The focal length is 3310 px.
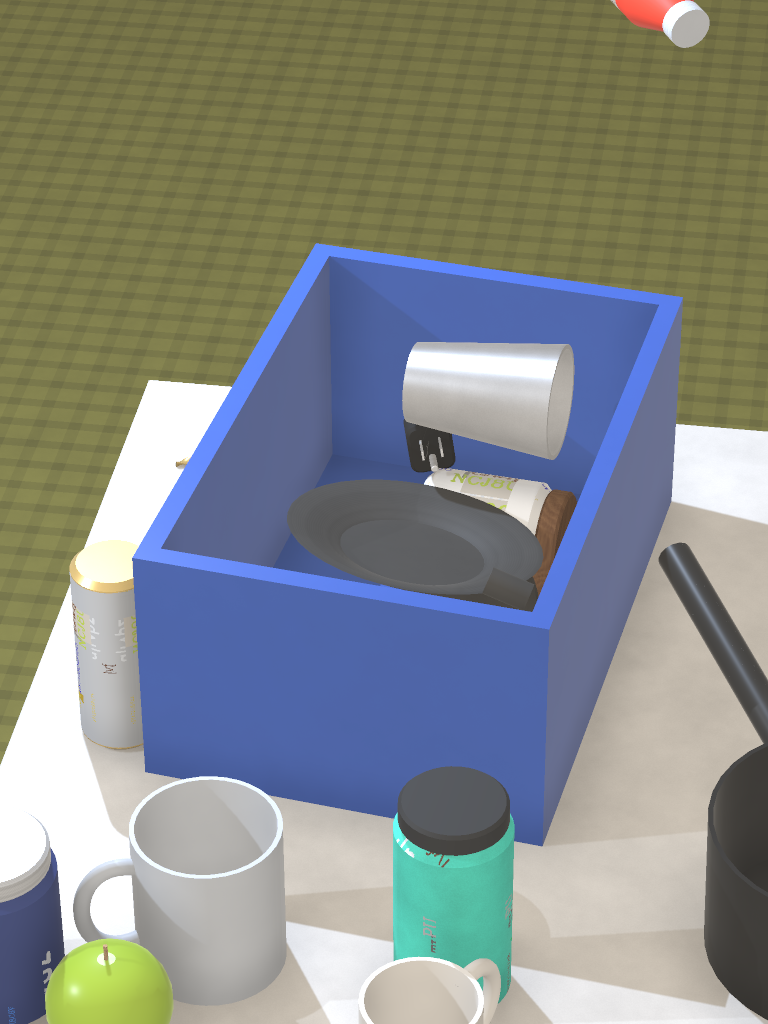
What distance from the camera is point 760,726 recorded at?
6.554 feet

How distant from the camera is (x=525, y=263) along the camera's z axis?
12.480 feet

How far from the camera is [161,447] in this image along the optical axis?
7.872 feet

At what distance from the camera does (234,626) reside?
2015 millimetres

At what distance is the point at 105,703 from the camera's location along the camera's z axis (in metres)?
2.098

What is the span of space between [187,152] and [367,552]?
1.969 m

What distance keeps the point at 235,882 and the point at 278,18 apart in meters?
2.558

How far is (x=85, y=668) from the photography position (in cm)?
209.1

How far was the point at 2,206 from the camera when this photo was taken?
3.913m

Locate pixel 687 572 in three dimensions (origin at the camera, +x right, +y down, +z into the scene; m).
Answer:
(0.190, 0.038, 2.074)

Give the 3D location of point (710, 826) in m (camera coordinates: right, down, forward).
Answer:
(0.189, 0.182, 1.918)

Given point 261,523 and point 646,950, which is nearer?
point 646,950

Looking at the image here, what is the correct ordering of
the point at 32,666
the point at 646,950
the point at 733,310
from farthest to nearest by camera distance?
the point at 733,310 → the point at 32,666 → the point at 646,950

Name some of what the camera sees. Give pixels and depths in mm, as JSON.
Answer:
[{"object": "cap", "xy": [508, 588], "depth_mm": 2046}, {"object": "mug", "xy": [203, 915], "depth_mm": 1894}]

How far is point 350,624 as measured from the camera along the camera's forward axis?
6.523 feet

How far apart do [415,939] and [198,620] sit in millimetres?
256

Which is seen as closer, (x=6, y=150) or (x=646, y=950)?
(x=646, y=950)

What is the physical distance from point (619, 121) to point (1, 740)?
1348 millimetres
